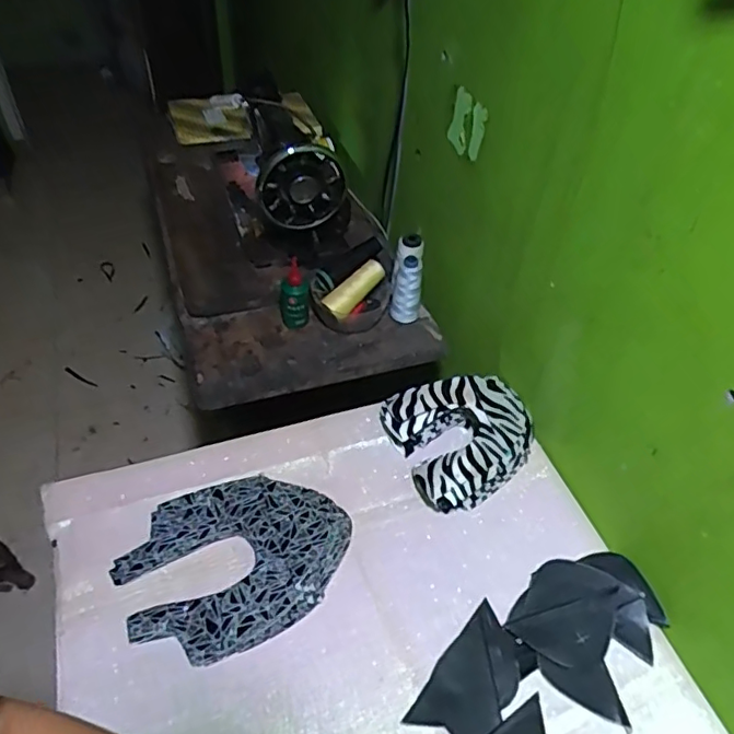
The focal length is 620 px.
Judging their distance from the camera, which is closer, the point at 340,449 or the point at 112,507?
the point at 112,507

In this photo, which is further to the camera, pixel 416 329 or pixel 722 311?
pixel 416 329

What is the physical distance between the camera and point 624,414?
0.665m

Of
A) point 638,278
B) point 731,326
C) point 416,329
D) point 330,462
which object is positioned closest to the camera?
point 731,326

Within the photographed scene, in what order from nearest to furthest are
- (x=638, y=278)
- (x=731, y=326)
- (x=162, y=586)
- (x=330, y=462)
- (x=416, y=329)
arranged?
1. (x=731, y=326)
2. (x=638, y=278)
3. (x=162, y=586)
4. (x=330, y=462)
5. (x=416, y=329)

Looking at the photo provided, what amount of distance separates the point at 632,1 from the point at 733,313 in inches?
11.50

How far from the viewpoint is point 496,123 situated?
0.822 m

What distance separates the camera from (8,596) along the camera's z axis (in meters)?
1.458

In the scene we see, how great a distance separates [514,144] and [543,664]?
611mm

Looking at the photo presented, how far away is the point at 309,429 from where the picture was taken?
0.832m

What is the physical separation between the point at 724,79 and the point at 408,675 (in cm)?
61.0

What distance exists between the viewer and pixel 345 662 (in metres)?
0.641

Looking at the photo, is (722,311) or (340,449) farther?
(340,449)

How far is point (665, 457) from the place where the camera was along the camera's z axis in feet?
2.022

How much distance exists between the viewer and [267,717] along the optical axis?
60.2 centimetres

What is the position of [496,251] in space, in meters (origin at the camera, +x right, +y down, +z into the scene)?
(0.187, -0.168, 0.887)

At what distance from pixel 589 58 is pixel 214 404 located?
2.081 ft

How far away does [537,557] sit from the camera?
71.3cm

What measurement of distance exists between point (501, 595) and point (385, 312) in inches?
19.11

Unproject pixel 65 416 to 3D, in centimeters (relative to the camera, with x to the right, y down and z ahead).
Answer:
(-85.5, 13.9, 176.7)

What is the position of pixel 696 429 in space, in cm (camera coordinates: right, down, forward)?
(30.6, 5.8, 56.8)

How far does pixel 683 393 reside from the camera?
57.7cm

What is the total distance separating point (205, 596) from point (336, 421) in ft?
0.910
